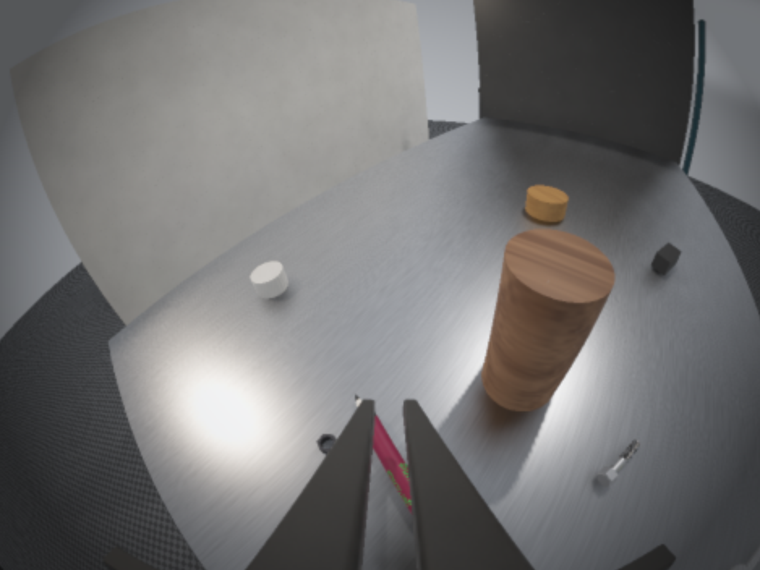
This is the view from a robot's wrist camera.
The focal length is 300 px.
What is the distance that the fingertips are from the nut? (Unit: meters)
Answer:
Roughly 0.049 meters.
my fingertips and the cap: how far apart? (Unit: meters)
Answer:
Close to 0.152 meters.
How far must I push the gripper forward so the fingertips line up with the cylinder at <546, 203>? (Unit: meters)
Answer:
Approx. 0.155 meters.
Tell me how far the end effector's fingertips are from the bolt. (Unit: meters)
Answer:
The gap is 0.112 meters.
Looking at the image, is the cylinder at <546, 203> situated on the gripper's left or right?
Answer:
right
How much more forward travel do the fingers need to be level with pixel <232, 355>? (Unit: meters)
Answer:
Still 0.073 meters.
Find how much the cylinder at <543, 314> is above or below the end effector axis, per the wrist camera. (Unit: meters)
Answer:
Offset is 0.041 meters up.
